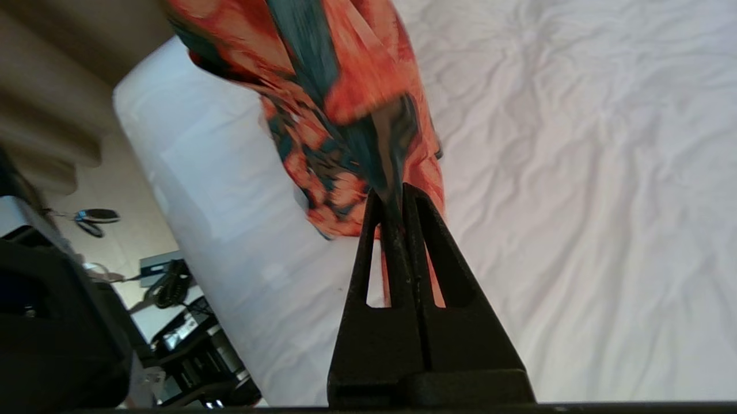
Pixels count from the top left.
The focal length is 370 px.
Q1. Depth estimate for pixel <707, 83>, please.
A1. approx. 0.58 meters

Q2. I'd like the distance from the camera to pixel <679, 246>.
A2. approx. 0.53 meters

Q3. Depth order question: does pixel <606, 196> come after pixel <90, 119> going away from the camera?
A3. no

